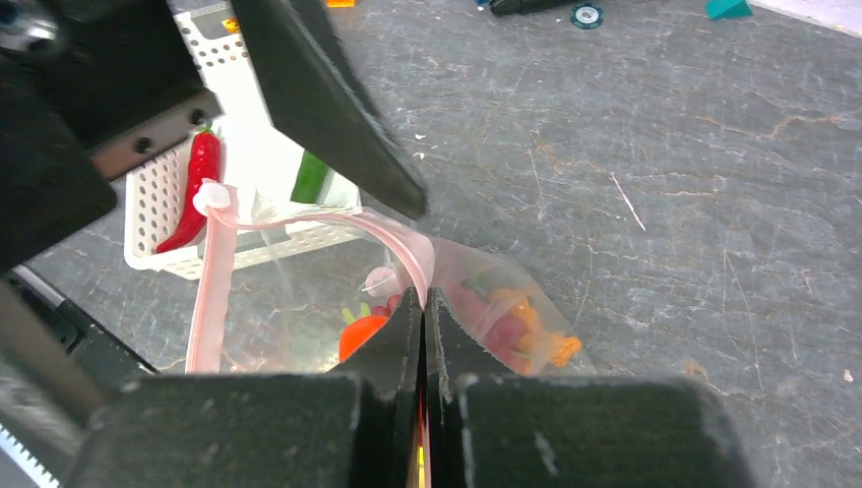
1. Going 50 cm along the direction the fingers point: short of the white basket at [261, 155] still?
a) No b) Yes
a) No
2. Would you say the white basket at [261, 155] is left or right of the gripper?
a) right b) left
b) left
